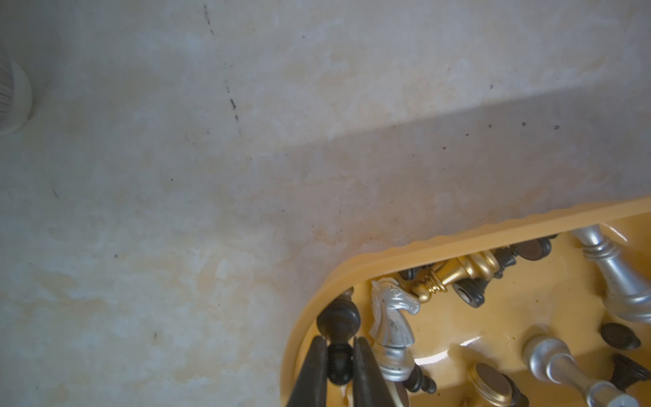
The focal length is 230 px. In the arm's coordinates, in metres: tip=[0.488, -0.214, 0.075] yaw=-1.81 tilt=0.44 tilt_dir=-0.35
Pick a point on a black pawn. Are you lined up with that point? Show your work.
Black pawn: pixel (339, 318)
Spot straight below the gripper: (331, 341)
Error right in the image ≈ 0.004 m
Error up in the image ≈ 0.007 m
Image right, in the arm's axes = (cos(yaw), sin(yaw)) = (cos(-1.81), sin(-1.81)) = (-0.237, -0.972)
Image up, in the arm's axes = (-sin(yaw), cos(yaw)) = (0.972, -0.237)
Move = error right × image right + error up × image up = 0.004 × (-0.237, -0.972) + 0.007 × (0.972, -0.237) = (0.006, -0.006) m
Target = tip + move = (0.488, -0.214) + (0.006, -0.006) = (0.494, -0.220) m
Distance to move = √(0.006² + (-0.006)²) = 0.008 m
Lined up (within 0.02 m)? 0.008 < 0.02, so yes
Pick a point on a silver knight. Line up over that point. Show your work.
Silver knight: pixel (391, 317)
Spot straight below the gripper: (331, 341)
Error right in the image ≈ 0.039 m
Error up in the image ≈ -0.011 m (measured in the arm's xy plane; from this camera angle, the point appears above the landing spot)
Image right, in the arm's axes = (cos(yaw), sin(yaw)) = (cos(-1.81), sin(-1.81)) = (-0.237, -0.972)
Image up, in the arm's axes = (-sin(yaw), cos(yaw)) = (0.972, -0.237)
Move = error right × image right + error up × image up = 0.039 × (-0.237, -0.972) + (-0.011) × (0.972, -0.237) = (-0.020, -0.035) m
Target = tip + move = (0.488, -0.214) + (-0.020, -0.035) = (0.468, -0.249) m
Distance to move = √((-0.020)² + (-0.035)²) = 0.040 m
Lined up before the move (within 0.02 m)? 0.040 ≥ 0.02, so no
